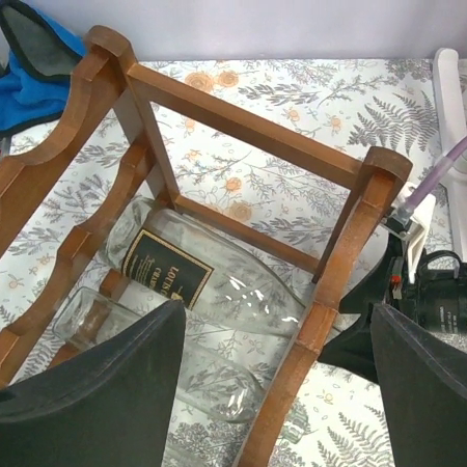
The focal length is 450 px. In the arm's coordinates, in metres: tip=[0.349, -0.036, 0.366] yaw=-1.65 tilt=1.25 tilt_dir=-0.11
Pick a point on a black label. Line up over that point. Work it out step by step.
Black label: at (157, 265)
Where the gripper would land: (260, 391)
Gap right in the image ≈ -0.104 m
Gap up in the image ≈ 0.110 m
Image right, in the arm's axes = (cos(yaw), sin(yaw)) = (cos(-1.65), sin(-1.65)) = (-0.079, -0.997)
Image up, in the arm's axes = (-sin(yaw), cos(yaw)) = (0.997, -0.079)
Move = gap right × image right + gap up × image up = -0.104 × (-0.079, -0.997) + 0.110 × (0.997, -0.079) = (0.118, 0.095) m
Goal = tip + move = (0.349, -0.036) + (0.118, 0.095) = (0.467, 0.059) m
Distance to move = √(0.118² + 0.095²) = 0.151 m
Lined up before the move (within 0.02 m)? 0.151 ≥ 0.02, so no
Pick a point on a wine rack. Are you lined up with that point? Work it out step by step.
Wine rack: at (117, 85)
Where the gripper would land: (260, 391)
Gap right in the image ≈ -0.110 m
Gap up in the image ≈ 0.190 m
Image right, in the arm's axes = (cos(yaw), sin(yaw)) = (cos(-1.65), sin(-1.65)) = (-0.079, -0.997)
Image up, in the arm's axes = (-sin(yaw), cos(yaw)) = (0.997, -0.079)
Move = gap right × image right + gap up × image up = -0.110 × (-0.079, -0.997) + 0.190 × (0.997, -0.079) = (0.198, 0.095) m
Goal = tip + move = (0.349, -0.036) + (0.198, 0.095) = (0.547, 0.059) m
Distance to move = √(0.198² + 0.095²) = 0.220 m
Lined up (within 0.02 m)? 0.220 ≥ 0.02, so no
